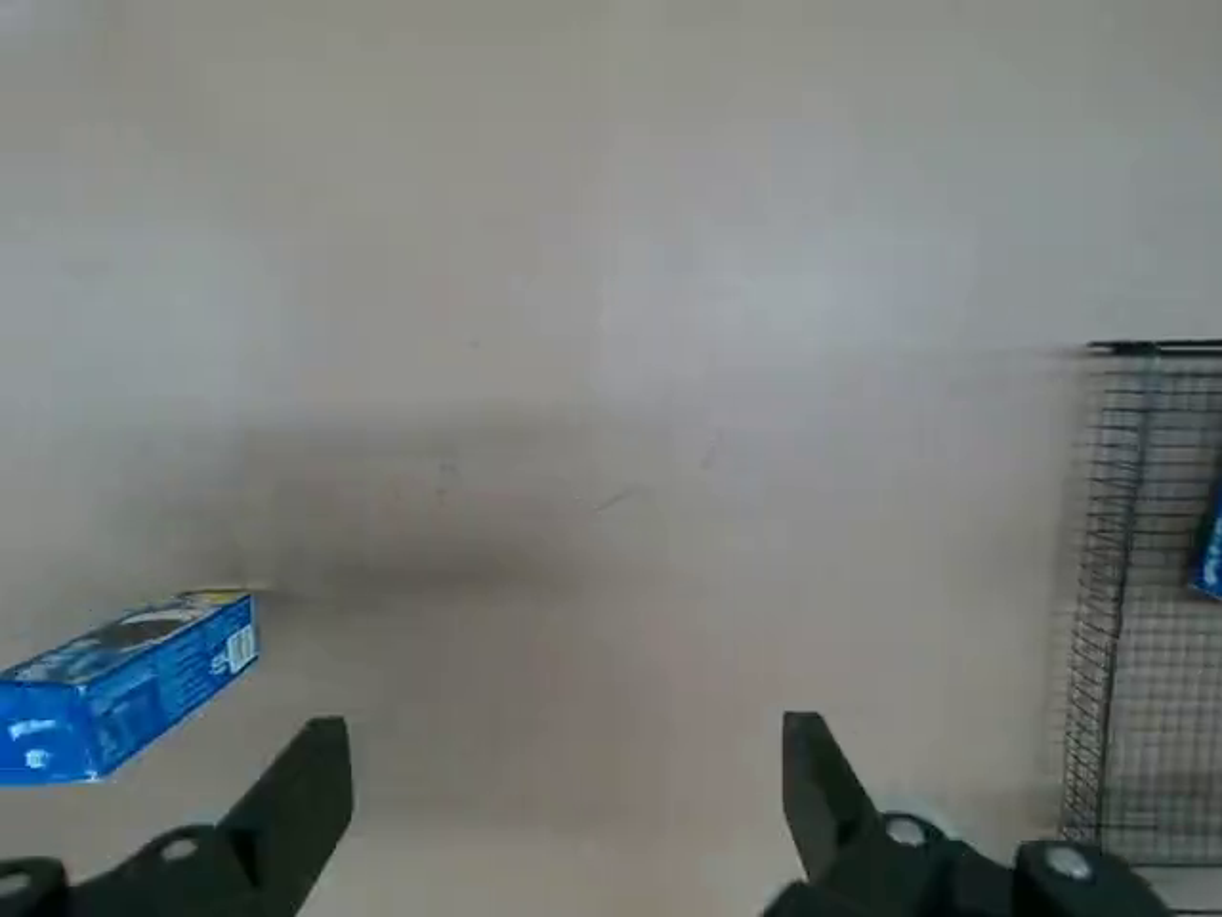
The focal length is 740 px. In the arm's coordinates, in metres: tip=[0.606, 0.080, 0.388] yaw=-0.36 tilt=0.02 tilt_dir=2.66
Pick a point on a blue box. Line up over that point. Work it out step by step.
Blue box: at (100, 696)
Where the gripper would land: (614, 478)
Error right in the image: about -0.273 m
Error up in the image: about -0.094 m
Image right, in the arm's axes = (cos(yaw), sin(yaw)) = (cos(-0.36), sin(-0.36)) = (0.936, -0.352)
Image up, in the arm's axes = (-sin(yaw), cos(yaw)) = (0.352, 0.936)
Move = error right * image right + error up * image up = -0.273 * (0.936, -0.352) + (-0.094) * (0.352, 0.936) = (-0.289, 0.008) m
Target = tip + move = (0.606, 0.080) + (-0.289, 0.008) = (0.317, 0.088) m
Distance to move = sqrt((-0.289)^2 + 0.008^2) = 0.289 m
Lined up before moving (within 0.02 m)? 0.289 >= 0.02, so no
